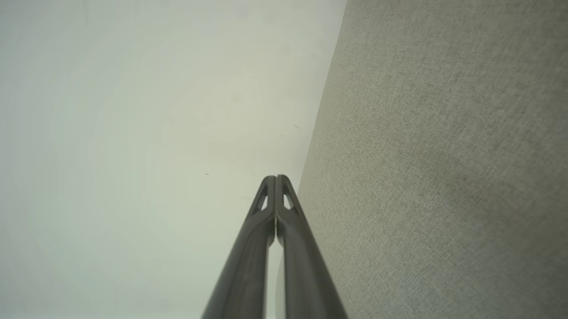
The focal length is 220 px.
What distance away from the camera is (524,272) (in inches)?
3.93
